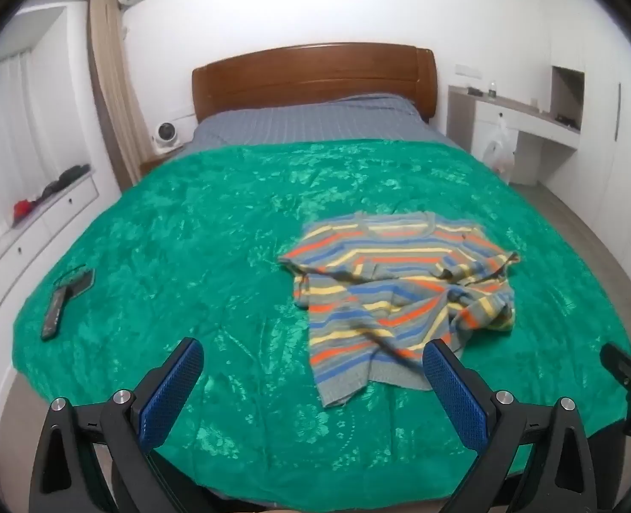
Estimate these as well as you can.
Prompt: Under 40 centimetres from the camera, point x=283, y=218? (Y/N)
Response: N

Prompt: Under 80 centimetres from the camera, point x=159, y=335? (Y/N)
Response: Y

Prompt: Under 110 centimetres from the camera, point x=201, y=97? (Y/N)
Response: N

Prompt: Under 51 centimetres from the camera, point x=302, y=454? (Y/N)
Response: Y

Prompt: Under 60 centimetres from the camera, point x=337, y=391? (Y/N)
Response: Y

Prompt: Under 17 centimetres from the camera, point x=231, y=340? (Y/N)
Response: N

